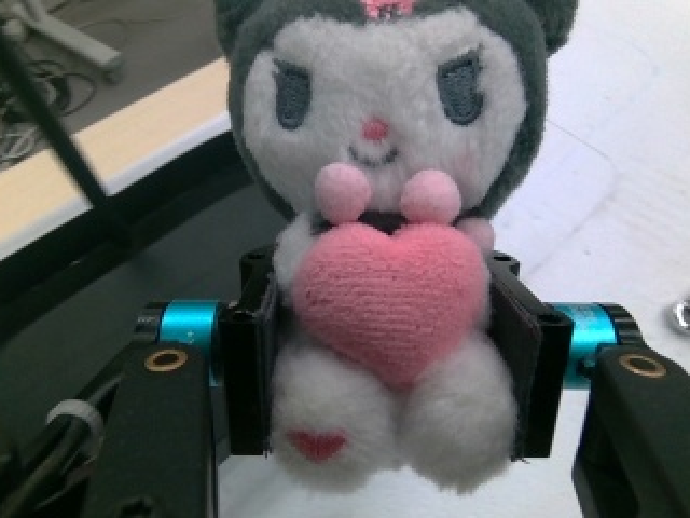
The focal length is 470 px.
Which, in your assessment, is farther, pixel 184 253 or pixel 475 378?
pixel 184 253

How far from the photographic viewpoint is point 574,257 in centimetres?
28.2

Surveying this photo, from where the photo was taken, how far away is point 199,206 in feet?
0.98

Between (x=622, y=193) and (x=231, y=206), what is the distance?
25.5 centimetres

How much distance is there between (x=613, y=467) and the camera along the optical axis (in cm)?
6.9

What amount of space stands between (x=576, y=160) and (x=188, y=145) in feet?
0.90

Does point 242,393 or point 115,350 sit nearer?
point 242,393

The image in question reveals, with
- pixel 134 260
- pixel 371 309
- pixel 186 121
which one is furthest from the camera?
pixel 186 121

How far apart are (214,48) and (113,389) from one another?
5.358 feet

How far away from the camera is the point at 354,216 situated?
8.8 cm

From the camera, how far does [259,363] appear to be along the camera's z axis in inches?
3.03

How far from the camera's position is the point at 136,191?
27.6 cm

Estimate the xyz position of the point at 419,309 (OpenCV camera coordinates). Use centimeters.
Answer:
(1.2, 0.8, 7.8)

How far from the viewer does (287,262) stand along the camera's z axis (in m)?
0.09

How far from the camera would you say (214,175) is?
30.7cm

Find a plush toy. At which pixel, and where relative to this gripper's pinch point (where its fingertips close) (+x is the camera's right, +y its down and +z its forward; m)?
(384,206), offset (0.002, -0.017, -0.025)

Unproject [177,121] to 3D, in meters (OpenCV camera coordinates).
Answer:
(-0.134, -0.110, 0.370)

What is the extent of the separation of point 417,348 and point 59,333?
0.798 feet
